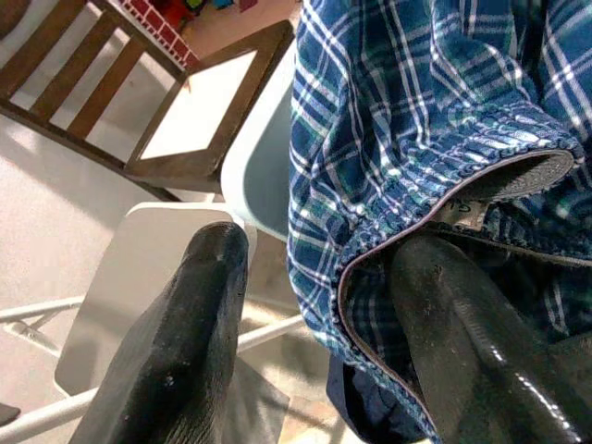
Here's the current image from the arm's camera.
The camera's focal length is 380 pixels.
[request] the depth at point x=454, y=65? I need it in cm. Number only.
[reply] 11.1
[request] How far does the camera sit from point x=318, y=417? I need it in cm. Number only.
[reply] 84.6
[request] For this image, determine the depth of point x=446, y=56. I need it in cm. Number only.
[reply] 11.2
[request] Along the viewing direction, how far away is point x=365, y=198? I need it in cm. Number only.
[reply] 12.7
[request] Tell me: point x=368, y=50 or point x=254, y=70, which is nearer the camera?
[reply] point x=368, y=50
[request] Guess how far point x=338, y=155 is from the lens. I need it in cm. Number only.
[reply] 12.9
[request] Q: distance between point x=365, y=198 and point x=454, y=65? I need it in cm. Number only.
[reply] 4.8
